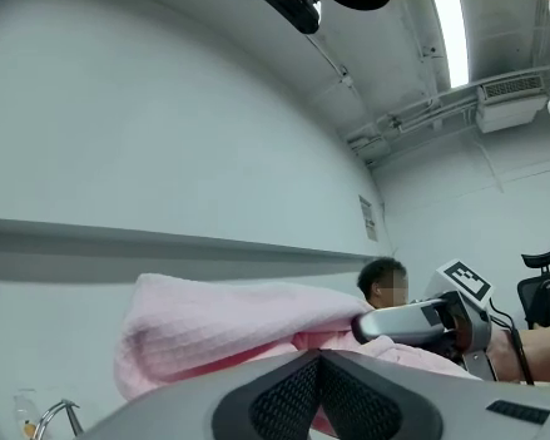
- How far off is the point at x=296, y=267 from whoever took this picture?
- 1.25m
- How far off is the point at x=386, y=372 from whoever took this picture?
- 0.06m
- How far off is the point at x=360, y=399 from whoever took this picture?
- 0.05m
